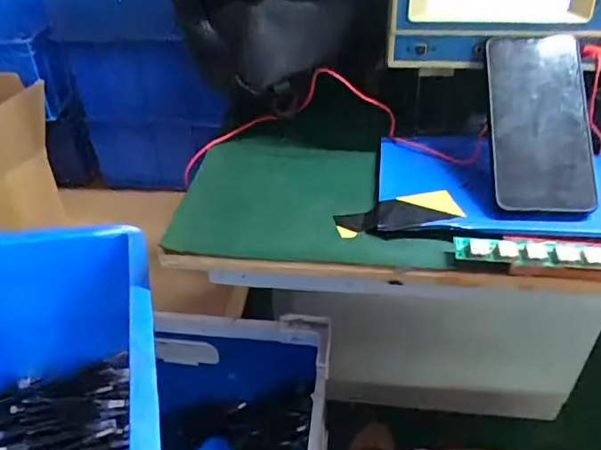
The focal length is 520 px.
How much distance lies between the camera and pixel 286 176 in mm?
493

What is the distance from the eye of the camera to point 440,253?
0.407m

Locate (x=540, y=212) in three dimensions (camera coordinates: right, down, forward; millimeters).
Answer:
(187, -9, 411)

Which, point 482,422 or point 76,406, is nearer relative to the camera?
point 76,406

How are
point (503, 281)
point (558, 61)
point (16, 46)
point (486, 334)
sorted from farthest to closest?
point (16, 46) > point (486, 334) > point (558, 61) > point (503, 281)

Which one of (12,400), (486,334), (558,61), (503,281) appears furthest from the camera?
(486,334)

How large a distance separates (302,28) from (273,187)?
0.207m

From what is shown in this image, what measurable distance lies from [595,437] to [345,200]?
810 millimetres

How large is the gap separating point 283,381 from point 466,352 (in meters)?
0.395

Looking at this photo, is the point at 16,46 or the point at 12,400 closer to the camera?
the point at 12,400

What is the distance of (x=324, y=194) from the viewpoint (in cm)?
47.6

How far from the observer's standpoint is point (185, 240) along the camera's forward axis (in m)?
0.411

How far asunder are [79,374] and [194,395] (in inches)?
8.90

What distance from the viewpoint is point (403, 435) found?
39.33 inches

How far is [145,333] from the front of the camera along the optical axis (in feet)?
1.233

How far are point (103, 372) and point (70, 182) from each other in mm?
1215

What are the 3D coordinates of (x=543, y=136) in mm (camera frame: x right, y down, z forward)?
(200, -73, 433)

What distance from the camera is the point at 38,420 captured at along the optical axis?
50.4cm

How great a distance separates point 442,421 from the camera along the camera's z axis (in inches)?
39.68

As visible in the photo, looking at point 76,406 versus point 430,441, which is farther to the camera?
point 430,441

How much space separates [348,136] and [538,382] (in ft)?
2.190

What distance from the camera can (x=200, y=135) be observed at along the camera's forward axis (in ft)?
4.919

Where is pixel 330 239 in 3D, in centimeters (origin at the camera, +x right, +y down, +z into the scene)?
(2.4, 1.2, 42.1)
